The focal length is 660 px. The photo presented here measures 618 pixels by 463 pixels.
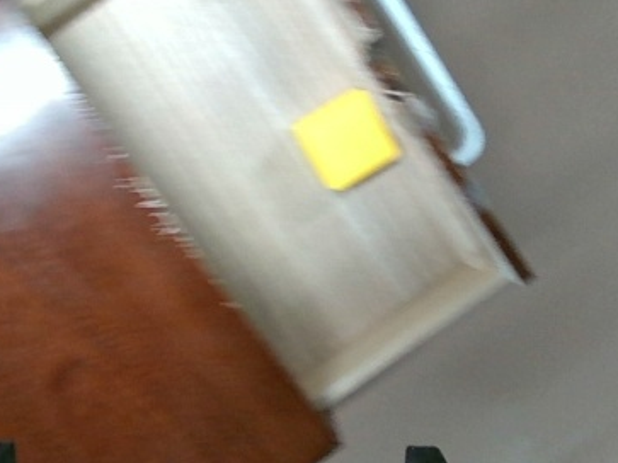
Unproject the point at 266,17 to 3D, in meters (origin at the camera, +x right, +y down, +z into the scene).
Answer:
(-0.029, -0.146, 0.446)

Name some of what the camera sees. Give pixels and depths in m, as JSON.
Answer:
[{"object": "drawer", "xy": [217, 87], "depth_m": 0.449}, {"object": "block", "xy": [348, 137], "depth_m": 0.431}, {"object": "handle", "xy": [411, 53], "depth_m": 0.444}]

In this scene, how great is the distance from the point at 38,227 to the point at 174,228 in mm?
76

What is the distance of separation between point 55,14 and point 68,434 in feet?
0.852

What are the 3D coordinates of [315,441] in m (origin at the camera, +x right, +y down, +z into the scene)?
(0.003, 0.127, 0.404)

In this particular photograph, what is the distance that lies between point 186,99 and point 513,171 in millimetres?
312

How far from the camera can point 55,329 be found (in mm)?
371

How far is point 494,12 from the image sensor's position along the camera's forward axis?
57.9 cm

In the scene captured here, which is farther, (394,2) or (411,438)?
(411,438)

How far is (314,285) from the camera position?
18.97 inches

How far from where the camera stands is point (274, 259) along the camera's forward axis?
1.557 feet

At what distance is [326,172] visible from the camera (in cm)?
43.7

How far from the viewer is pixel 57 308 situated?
0.369m

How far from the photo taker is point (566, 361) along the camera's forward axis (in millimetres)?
641

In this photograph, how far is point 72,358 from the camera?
0.376 meters

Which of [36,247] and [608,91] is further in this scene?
[608,91]

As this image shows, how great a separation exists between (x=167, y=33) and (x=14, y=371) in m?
0.238

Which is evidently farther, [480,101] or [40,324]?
[480,101]
